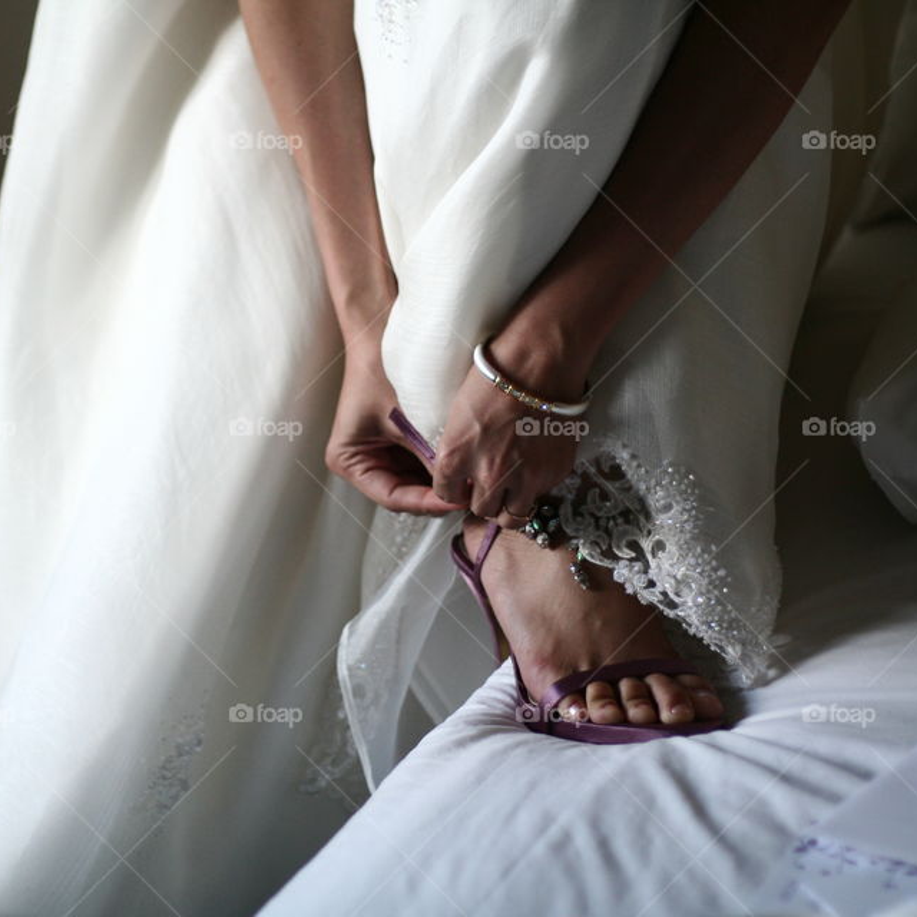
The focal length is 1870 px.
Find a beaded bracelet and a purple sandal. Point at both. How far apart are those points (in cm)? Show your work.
Beaded bracelet: at (522, 391), depth: about 97.5 cm
Purple sandal: at (569, 682), depth: about 99.9 cm
Offset across the image: about 15.7 cm
Depth offset = 99.9 - 97.5 = 2.4 cm
Distance = sqrt(offset across the image^2 + depth offset^2) = sqrt(15.7^2 + 2.4^2) = 15.9 cm
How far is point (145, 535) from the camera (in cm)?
106.0
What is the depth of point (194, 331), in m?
1.077
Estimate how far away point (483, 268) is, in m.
0.966
